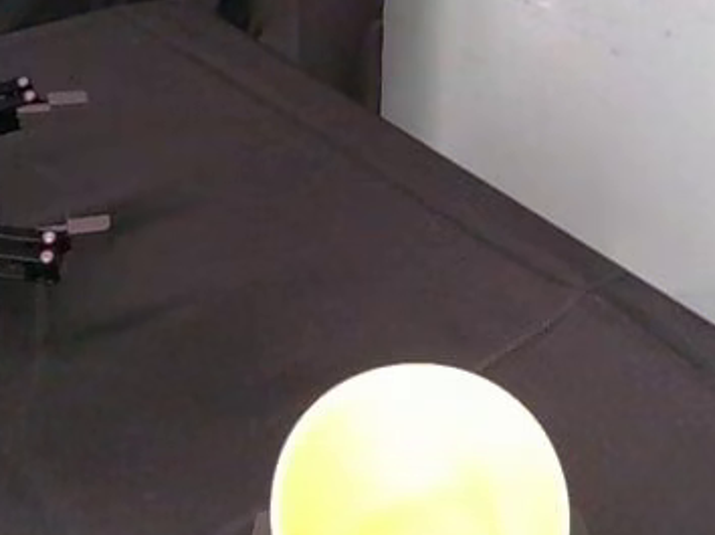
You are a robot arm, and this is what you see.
farther target (the spot at pixel (685,192), the spot at pixel (661,358)):
the spot at pixel (685,192)
viewer distance to the spot at pixel (693,208):
748 millimetres
straight-line distance the spot at pixel (661,435) to the spot at pixel (661,358):
55 millimetres
the spot at pixel (79,418) compared to the spot at pixel (285,108), nearer:
the spot at pixel (79,418)
the spot at pixel (661,435) camera distance:
391 millimetres
d(the spot at pixel (685,192), the spot at pixel (285,108)):
387 millimetres
the spot at pixel (146,414) camera distance:
403 millimetres
